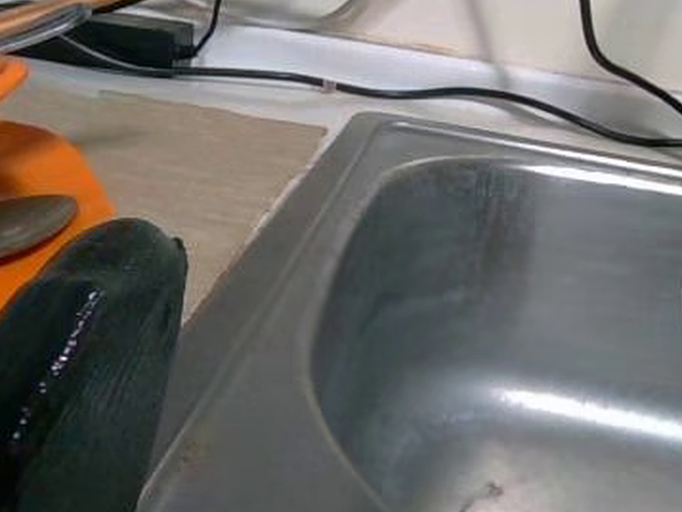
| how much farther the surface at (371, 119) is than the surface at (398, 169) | 66 mm |
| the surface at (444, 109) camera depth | 543 mm |
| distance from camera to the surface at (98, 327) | 73 mm |
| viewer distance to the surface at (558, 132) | 532 mm |
